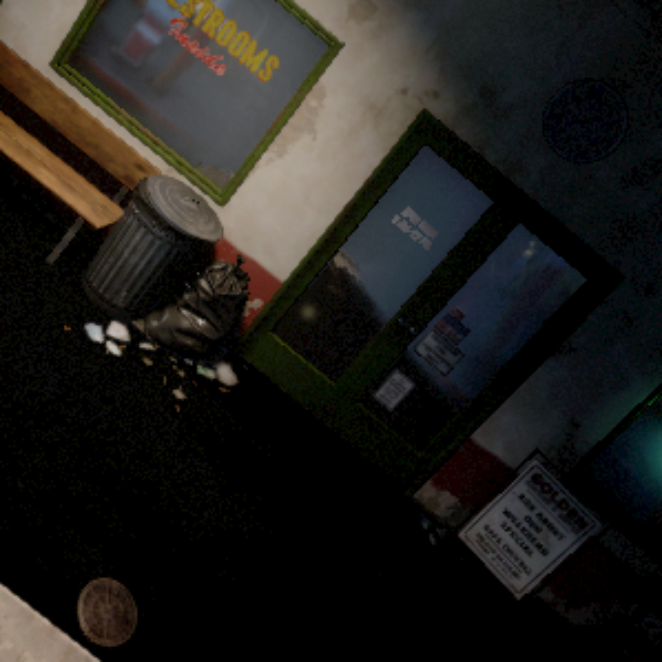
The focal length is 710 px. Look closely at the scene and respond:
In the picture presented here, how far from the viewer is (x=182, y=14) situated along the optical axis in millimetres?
5190

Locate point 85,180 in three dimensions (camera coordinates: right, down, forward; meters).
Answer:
(-1.90, -1.22, 5.56)

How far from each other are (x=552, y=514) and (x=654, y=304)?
69.6 inches

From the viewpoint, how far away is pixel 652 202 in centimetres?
490

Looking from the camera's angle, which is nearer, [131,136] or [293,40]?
[293,40]

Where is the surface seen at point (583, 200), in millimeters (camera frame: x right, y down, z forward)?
(1854, -984, 4995)

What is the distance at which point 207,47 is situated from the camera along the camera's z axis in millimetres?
5236

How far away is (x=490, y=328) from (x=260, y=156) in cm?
225

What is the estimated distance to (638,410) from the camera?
5431 mm

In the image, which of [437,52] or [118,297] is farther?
[118,297]

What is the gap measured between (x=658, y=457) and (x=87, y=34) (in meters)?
5.57

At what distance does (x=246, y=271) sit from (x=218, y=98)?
4.49ft

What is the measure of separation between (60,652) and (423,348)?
3.42 metres

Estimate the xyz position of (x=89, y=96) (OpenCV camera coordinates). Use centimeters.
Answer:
(-187, -187, 548)

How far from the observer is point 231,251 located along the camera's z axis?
18.7ft

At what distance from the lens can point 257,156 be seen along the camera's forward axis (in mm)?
5366

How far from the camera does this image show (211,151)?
18.1 feet

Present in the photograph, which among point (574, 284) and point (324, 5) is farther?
point (574, 284)

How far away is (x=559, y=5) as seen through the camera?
180 inches

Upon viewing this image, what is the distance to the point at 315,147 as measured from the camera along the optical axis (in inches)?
208

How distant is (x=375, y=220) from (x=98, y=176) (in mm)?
2258
